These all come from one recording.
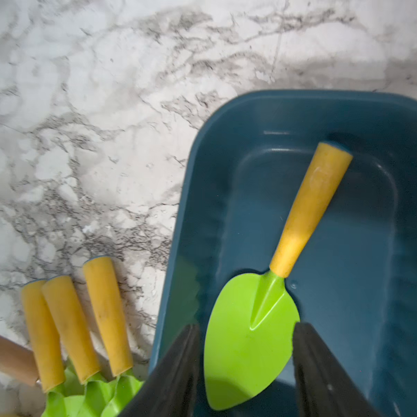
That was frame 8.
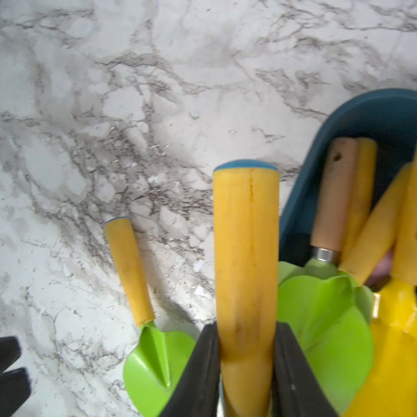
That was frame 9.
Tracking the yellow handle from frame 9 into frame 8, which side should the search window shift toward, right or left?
right

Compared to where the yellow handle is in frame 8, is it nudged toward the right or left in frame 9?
left

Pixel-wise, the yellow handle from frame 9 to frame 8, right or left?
right

